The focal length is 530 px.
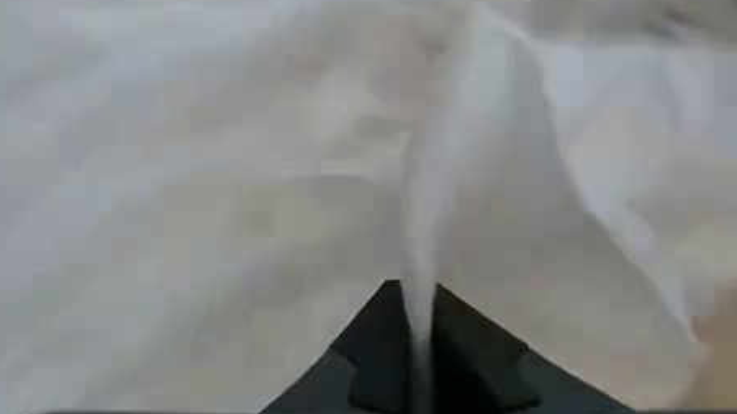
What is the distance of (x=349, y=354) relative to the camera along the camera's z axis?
72 millimetres

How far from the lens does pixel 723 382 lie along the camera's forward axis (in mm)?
212

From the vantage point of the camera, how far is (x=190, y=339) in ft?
0.732

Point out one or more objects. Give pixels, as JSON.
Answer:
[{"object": "white shirt", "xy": [426, 234]}]

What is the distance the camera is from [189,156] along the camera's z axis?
0.882 feet

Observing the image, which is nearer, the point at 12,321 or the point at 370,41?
the point at 12,321

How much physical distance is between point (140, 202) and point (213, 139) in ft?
0.156

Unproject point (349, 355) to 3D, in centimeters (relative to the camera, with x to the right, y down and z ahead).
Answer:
(-0.3, 2.0, 7.2)

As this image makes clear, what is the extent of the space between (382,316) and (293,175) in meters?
0.184

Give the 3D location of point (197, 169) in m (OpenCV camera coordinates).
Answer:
(-0.085, -0.019, 0.265)

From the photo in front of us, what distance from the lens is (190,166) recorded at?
26.6 cm

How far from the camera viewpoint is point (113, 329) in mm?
225

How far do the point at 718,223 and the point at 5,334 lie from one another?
32.3 centimetres

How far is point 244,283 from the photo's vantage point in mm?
236

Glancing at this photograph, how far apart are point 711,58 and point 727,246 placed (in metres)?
0.114

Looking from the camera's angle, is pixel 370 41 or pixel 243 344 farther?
pixel 370 41

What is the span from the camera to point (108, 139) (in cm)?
27.4
